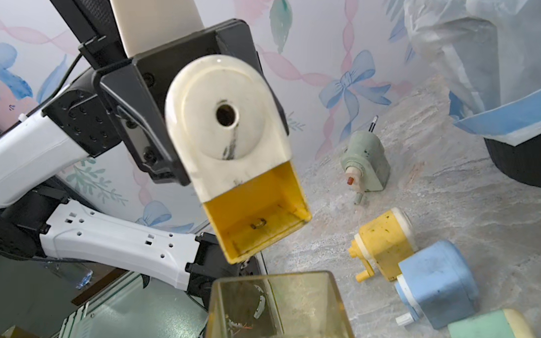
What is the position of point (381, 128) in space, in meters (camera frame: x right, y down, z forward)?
(0.232, -0.077, 0.688)

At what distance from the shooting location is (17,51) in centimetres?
61.3

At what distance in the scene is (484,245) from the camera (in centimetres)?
40.3

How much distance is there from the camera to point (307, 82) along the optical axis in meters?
0.739

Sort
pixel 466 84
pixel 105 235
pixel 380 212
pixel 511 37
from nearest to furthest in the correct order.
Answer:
pixel 511 37, pixel 466 84, pixel 105 235, pixel 380 212

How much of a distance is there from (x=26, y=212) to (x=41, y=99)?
0.299 meters

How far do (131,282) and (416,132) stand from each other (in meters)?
0.736

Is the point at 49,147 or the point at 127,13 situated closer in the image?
the point at 127,13

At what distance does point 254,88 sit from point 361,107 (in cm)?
69.7

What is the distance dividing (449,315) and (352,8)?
1.865ft

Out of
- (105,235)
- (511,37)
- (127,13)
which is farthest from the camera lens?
(105,235)

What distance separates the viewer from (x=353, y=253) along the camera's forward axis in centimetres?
43.3

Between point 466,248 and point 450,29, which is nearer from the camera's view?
point 450,29

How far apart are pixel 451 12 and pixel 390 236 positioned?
23.6cm

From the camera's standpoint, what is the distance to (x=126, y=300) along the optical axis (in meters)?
0.801

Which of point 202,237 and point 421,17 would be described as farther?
point 202,237

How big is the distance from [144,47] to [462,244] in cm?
42.2

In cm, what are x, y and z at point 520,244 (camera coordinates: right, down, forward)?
(30.5, 8.6, 37.8)

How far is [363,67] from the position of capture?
0.752m

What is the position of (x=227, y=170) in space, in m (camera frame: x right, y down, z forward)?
(-0.018, 0.001, 0.145)

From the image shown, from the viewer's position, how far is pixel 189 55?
208 millimetres

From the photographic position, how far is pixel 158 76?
0.672 feet

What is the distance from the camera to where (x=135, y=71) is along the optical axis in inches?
7.49
